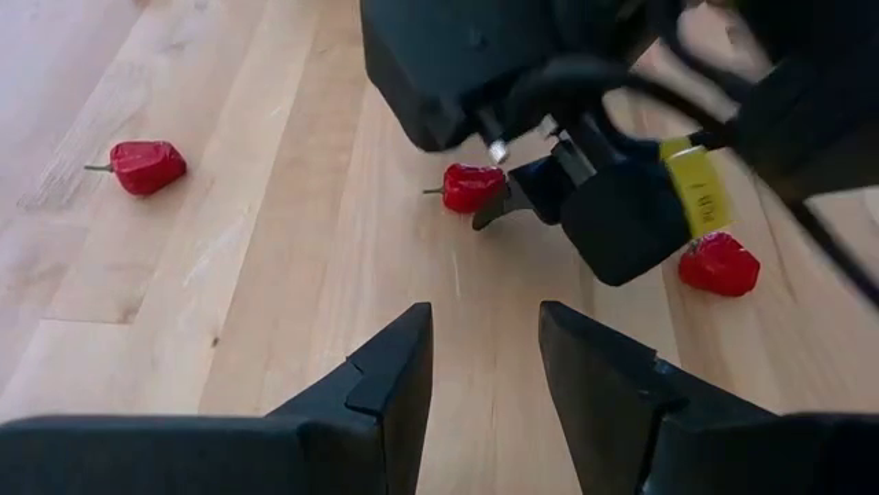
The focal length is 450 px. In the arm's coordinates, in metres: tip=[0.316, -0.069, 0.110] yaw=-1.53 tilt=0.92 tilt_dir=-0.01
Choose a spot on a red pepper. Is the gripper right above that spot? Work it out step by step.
Red pepper: pixel (147, 164)
Spot straight below the gripper: (450, 425)
Offset right in the picture ≈ -0.173 m
Offset up in the picture ≈ 0.135 m
Picture right, in the arm's axes = (cos(yaw), sin(yaw)) = (cos(-1.53), sin(-1.53)) = (0.041, -0.999)
Picture up, in the arm's axes = (-sin(yaw), cos(yaw)) = (0.999, 0.041)
Move = offset right * picture right + offset up * picture up = -0.173 * (0.041, -0.999) + 0.135 * (0.999, 0.041) = (0.128, 0.178) m
New position = tip + move = (0.316, -0.069) + (0.128, 0.178) = (0.444, 0.109) m
Distance to move = sqrt(0.128^2 + 0.178^2) = 0.219 m
Lined up (within 0.02 m)? 0.219 >= 0.02, so no
